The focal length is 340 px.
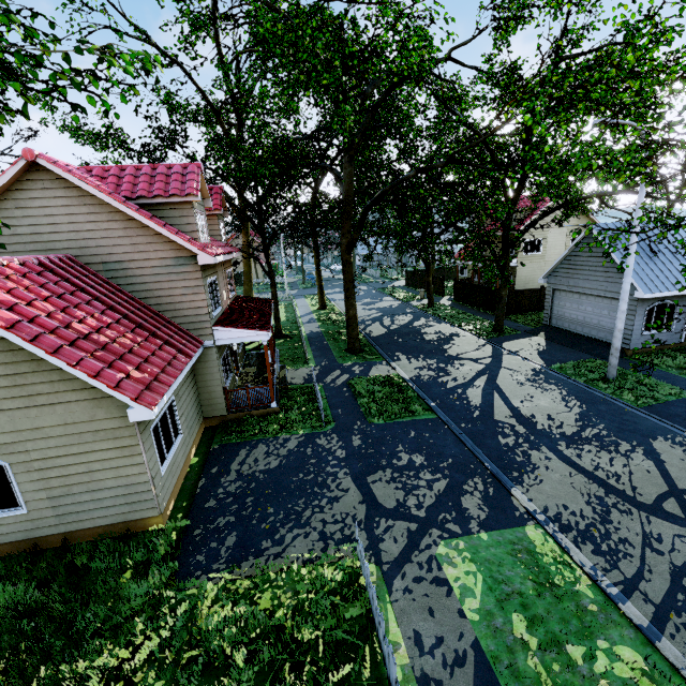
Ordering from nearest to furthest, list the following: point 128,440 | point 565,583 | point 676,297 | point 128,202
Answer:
point 565,583
point 128,440
point 128,202
point 676,297

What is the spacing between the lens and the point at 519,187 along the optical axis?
66.9 feet

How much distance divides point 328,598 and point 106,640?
3.88 meters

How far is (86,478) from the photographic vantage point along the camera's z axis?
787cm

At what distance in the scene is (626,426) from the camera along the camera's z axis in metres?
11.8

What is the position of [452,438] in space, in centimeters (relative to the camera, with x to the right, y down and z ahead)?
(377, 330, 1178)

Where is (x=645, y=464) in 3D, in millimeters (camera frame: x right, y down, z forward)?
(8745, 3514, 9906)

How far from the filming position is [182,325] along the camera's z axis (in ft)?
39.8

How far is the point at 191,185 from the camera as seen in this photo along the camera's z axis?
1138 cm

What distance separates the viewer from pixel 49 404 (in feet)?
24.0

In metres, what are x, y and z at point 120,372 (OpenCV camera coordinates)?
(-5.00, 0.66, 7.71)

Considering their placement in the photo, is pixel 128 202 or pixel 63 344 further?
pixel 128 202

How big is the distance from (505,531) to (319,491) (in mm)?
4676

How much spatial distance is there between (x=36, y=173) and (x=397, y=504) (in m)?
14.1

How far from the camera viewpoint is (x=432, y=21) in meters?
14.4

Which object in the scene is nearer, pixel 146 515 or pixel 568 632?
pixel 568 632

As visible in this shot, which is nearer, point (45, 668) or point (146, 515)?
point (45, 668)

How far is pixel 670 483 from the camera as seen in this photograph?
29.9 feet

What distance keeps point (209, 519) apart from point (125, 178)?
35.9ft

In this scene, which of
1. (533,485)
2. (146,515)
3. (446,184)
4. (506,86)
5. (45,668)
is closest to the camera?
(45,668)

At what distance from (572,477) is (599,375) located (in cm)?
844

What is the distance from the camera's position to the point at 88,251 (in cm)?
1098

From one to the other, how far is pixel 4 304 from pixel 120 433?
11.3 feet
